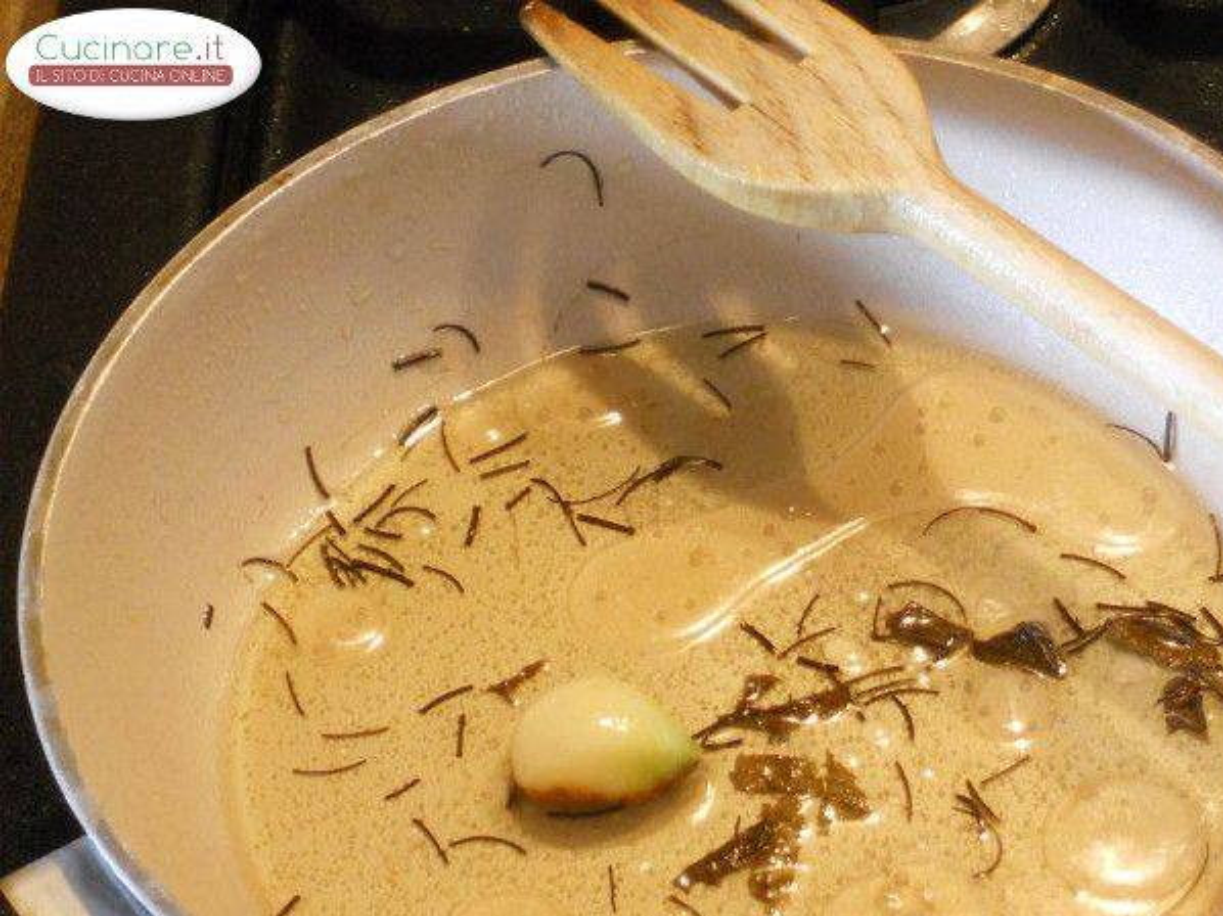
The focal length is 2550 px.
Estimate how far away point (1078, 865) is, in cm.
41.5
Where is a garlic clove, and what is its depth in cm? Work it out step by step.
Position in the image: (598, 747)
Opposite edges: (512, 751), (694, 741)
Size in pixels = sqrt((694 - 512)**2 + (751 - 741)**2) = 182 px
True size ~ 3.0 cm
Distance = focal length * true size / size in pixels = 2550 * 3.0 / 182 = 42.0 cm
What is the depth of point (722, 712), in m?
0.437
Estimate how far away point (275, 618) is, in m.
0.462
